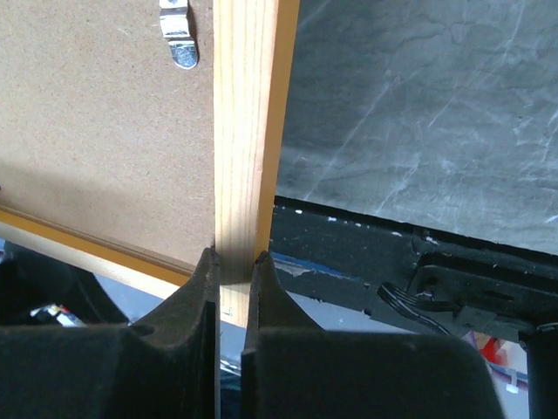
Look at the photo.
> I want to know how far the point at [94, 245] is from the camera. Answer in metres.
0.18 m
> What depth does the camera see the point at [400, 383] at, in metres?
0.03 m
> The point at [28, 335] or the point at [289, 121]: which one is farther away from the camera?
the point at [289, 121]
